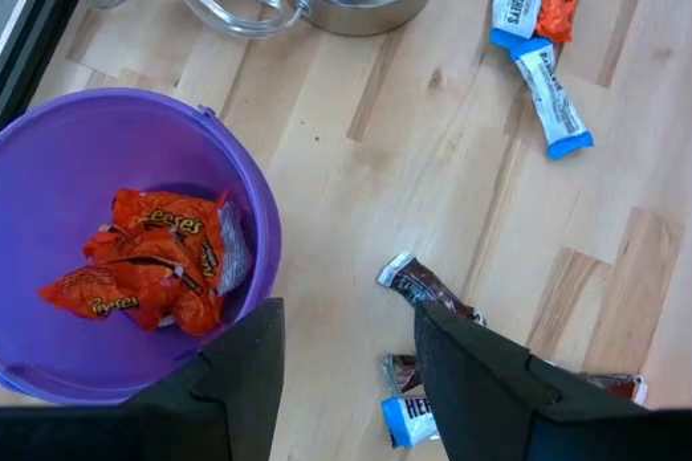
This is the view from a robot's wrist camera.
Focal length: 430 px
- From the viewpoint of the camera, is the orange-wrapped candy at pixel 554,25 to the right or left of the purple cup at pixel 104,141?
- right
- On the screen, to get to the purple cup at pixel 104,141, which vertical direction does the orange-wrapped candy at pixel 554,25 need to take?
- down
